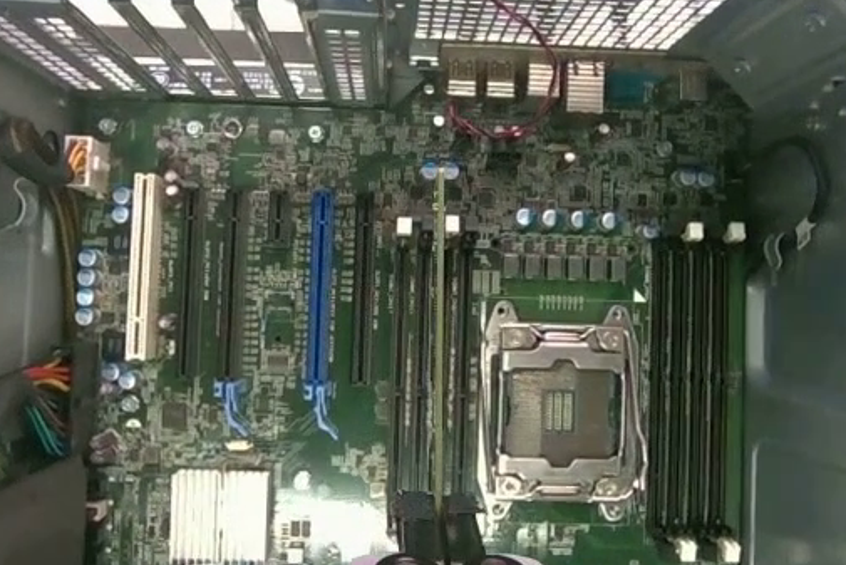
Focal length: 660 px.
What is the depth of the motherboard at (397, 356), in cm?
31.4
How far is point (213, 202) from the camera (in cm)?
31.5
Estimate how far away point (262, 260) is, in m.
0.315
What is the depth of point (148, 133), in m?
0.317
